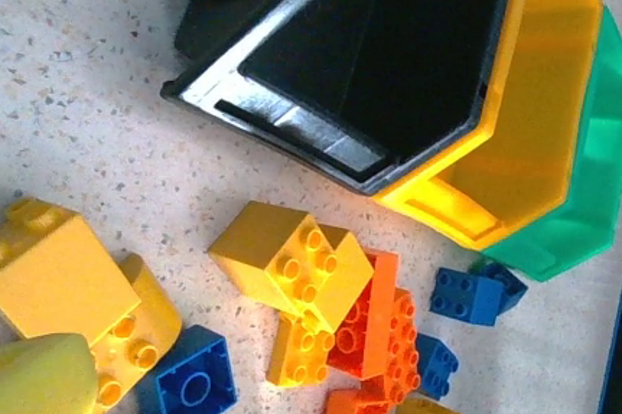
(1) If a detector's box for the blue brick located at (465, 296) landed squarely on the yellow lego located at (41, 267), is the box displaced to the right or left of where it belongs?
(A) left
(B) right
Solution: A
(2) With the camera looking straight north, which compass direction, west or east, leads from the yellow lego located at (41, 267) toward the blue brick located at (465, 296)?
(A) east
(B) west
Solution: A
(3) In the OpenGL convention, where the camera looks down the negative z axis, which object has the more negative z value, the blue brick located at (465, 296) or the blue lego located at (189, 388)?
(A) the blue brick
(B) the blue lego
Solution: A
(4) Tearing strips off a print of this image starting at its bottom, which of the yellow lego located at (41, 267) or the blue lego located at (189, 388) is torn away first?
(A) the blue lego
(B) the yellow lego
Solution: A
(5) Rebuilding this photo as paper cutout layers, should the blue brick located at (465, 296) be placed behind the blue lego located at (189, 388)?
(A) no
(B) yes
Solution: B
